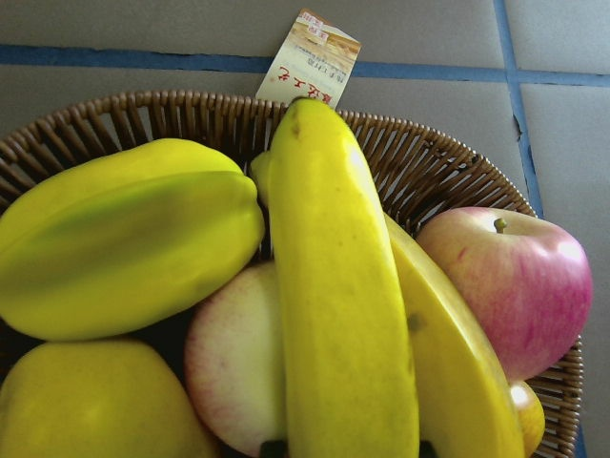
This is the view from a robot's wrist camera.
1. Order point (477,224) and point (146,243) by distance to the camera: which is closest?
Point (146,243) is closer.
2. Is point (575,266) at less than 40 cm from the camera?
yep
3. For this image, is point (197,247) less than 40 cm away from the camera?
yep
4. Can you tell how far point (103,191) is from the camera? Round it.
16 cm or so.
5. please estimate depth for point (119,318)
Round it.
Estimated at 15 cm.
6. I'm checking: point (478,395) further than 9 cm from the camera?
yep
